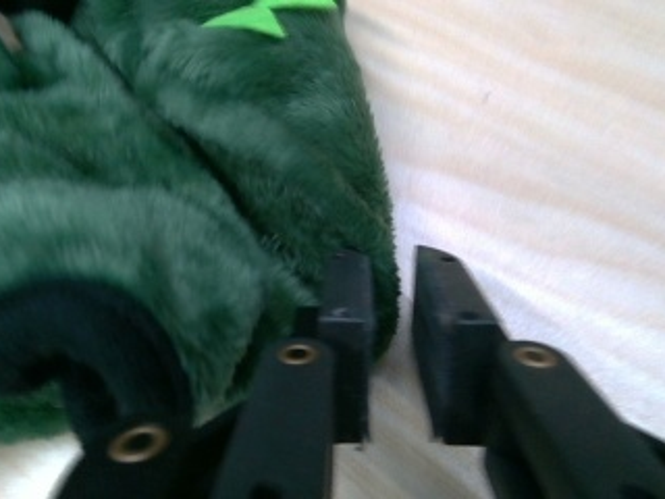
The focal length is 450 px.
- nearest to cam (the spot at <1, 344>|the spot at <210, 119>): spot at <1, 344>
- farther of the rolled cuff located at <61, 333> and the spot at <578, 67>: spot at <578, 67>
- the spot at <454, 396> range from camera (millimeters): 74
- camera distance difference the spot at <582, 254> vs the spot at <42, 154> (millimeters): 27
- the spot at <219, 150> depth (from camera) (millimeters): 100
